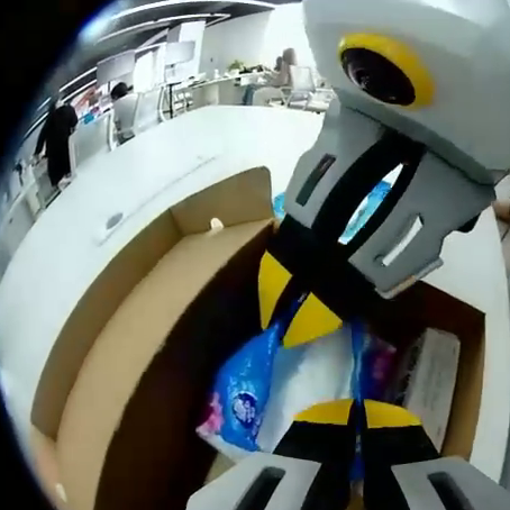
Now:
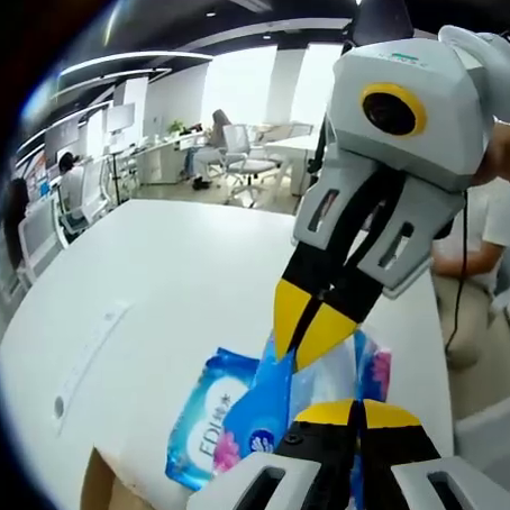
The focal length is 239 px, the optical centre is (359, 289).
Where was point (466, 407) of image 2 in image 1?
hidden
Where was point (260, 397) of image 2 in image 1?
moved
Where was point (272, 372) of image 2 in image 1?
moved
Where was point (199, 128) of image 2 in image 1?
[260, 69]
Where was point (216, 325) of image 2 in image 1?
hidden
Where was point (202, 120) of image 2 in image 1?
[263, 62]
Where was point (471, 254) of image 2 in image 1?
out of view
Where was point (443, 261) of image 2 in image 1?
[494, 204]
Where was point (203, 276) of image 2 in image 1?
[301, 143]
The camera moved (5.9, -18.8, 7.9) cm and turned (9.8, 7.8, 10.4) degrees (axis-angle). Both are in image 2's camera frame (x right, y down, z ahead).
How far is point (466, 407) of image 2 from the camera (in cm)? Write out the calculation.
In image 1: hidden, so can't triangulate
Depth ≈ 106.0 cm
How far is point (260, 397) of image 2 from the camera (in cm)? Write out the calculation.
In image 1: it moved, so can't triangulate
Depth ≈ 11.2 cm
